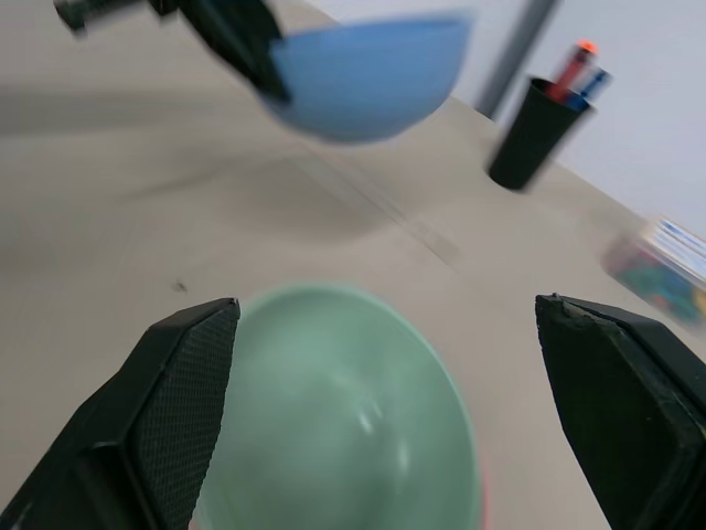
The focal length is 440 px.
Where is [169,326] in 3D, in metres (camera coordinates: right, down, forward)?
(-0.032, 0.011, 0.078)

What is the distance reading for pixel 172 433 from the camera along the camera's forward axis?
6.6 centimetres

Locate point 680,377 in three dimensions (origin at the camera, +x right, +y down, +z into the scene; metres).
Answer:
(0.048, 0.016, 0.062)

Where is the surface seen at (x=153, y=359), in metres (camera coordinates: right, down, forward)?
(-0.030, 0.015, 0.068)

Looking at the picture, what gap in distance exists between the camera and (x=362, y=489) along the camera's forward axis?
0.746ft

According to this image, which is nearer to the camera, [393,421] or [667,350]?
[667,350]

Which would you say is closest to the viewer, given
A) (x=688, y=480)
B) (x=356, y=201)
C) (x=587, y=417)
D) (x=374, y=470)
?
(x=688, y=480)

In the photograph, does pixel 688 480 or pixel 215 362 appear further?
pixel 215 362

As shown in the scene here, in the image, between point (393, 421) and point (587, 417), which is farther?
point (393, 421)

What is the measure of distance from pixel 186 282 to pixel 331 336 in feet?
0.350

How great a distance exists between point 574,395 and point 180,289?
9.78 inches

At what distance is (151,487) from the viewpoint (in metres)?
0.060

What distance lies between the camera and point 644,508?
0.208 feet

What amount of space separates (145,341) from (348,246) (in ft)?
0.988

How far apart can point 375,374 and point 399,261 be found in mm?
146

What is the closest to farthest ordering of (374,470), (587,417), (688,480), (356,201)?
(688,480) → (587,417) → (374,470) → (356,201)

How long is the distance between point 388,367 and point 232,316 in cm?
16.8

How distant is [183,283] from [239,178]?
0.441 ft

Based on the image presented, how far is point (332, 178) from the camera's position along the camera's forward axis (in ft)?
1.443

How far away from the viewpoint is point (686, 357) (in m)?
0.066

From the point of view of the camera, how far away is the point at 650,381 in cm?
6.4

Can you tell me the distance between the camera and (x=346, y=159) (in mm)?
475

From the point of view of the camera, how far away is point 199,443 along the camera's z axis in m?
0.076
